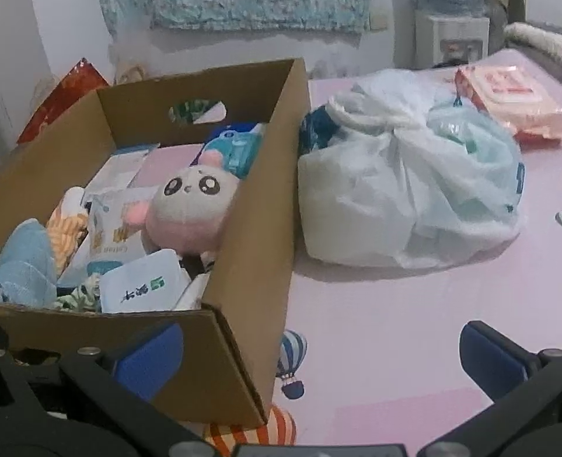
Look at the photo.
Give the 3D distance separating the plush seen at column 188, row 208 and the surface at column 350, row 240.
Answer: around 0.138 metres
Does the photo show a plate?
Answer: no
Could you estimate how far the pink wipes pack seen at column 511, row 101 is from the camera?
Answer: around 0.484 metres
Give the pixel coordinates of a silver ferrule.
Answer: silver ferrule not found
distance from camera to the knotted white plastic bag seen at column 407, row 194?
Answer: around 0.339 metres
